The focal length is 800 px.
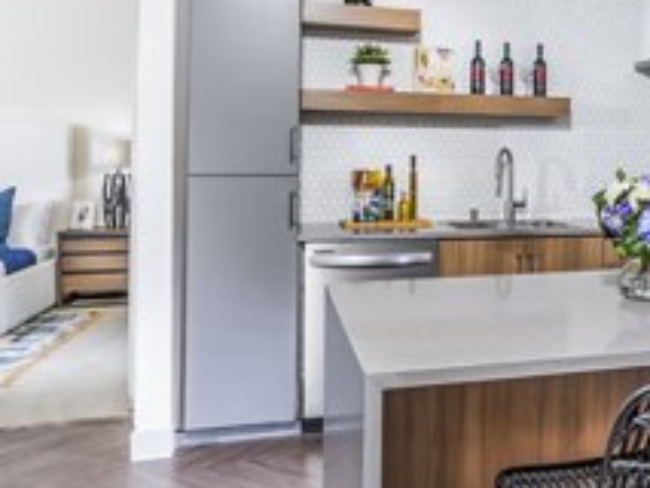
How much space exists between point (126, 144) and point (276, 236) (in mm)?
4773

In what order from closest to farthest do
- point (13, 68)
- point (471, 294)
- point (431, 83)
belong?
1. point (471, 294)
2. point (431, 83)
3. point (13, 68)

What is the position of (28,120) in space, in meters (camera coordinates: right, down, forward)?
(-2.54, -1.12, 7.74)

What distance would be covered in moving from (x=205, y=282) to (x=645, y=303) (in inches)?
83.9

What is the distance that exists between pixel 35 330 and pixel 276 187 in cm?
322

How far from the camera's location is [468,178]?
169 inches

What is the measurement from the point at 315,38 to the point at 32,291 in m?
3.47

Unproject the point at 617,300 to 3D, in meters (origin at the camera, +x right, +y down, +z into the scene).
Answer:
(0.72, 0.14, 1.88)

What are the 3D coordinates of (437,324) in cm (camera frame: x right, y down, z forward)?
(24, 16, 164)

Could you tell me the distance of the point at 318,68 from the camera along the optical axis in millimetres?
4157

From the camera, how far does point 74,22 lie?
785 centimetres

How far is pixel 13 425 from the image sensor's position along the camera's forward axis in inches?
161

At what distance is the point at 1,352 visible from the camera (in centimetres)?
551

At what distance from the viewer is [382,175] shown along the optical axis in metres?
4.18

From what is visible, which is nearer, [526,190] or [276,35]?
[276,35]

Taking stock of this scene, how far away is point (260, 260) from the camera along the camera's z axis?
3.61 metres

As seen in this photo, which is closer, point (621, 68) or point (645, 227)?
point (645, 227)

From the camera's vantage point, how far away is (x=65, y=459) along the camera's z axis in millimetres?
3603

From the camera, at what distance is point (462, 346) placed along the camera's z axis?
4.72 feet

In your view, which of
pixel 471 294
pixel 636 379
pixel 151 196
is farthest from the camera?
pixel 151 196

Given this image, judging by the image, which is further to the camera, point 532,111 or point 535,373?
point 532,111

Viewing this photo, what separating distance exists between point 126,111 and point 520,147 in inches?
186

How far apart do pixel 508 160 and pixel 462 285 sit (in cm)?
214
